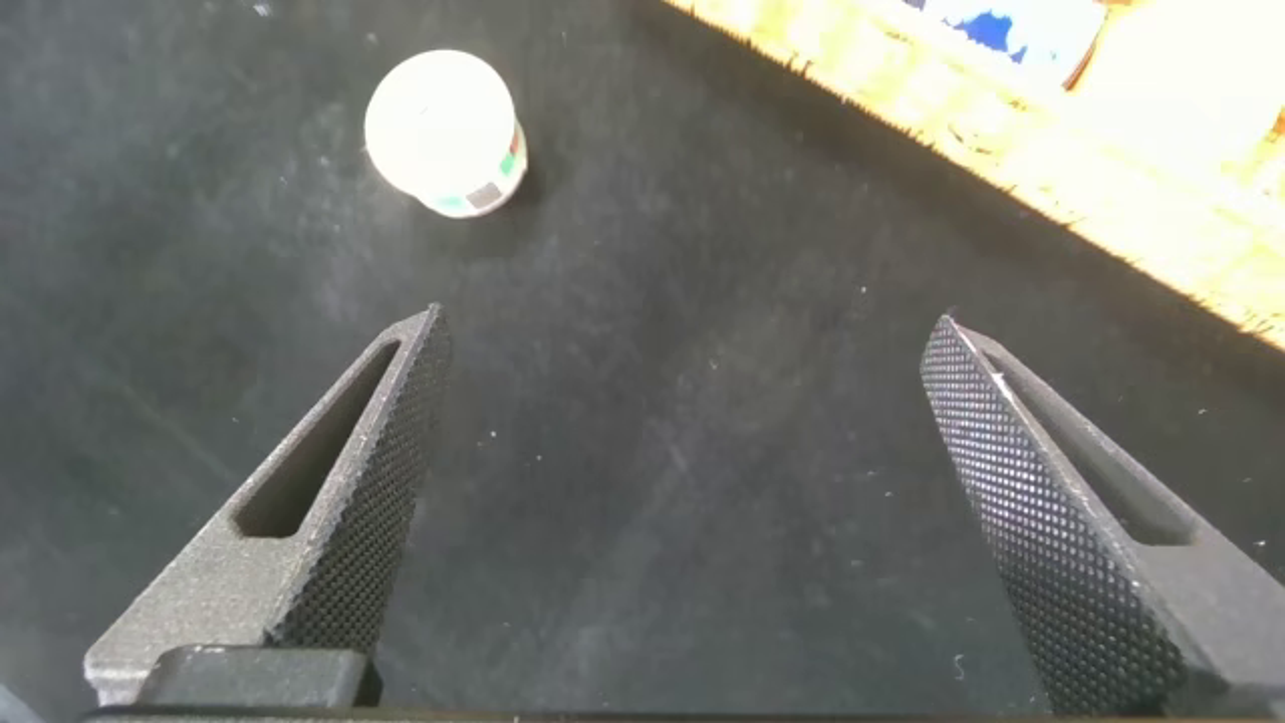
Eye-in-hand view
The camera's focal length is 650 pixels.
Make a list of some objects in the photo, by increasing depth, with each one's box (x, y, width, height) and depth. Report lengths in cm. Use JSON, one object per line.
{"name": "wicker basket", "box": [667, 0, 618, 349], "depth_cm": 24.3}
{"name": "white cup", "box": [365, 50, 163, 169], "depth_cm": 28.3}

